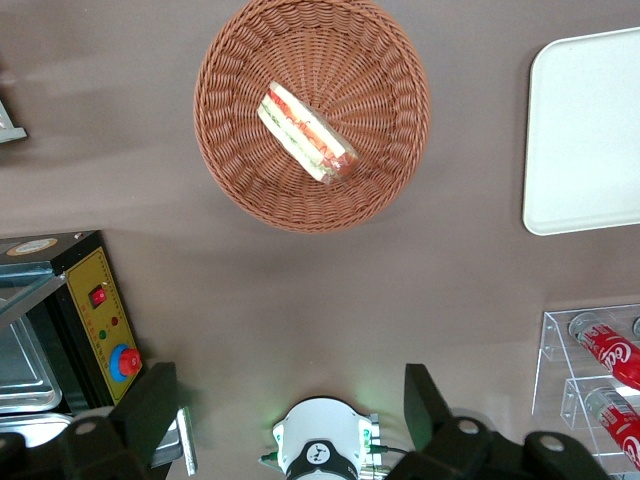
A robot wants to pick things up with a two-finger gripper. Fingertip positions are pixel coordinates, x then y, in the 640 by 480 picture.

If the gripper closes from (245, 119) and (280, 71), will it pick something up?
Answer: No

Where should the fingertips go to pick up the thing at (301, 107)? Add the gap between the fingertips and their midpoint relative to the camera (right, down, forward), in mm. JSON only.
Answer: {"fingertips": [[280, 163], [329, 108]], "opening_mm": 86, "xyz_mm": [-22, -127, 452]}

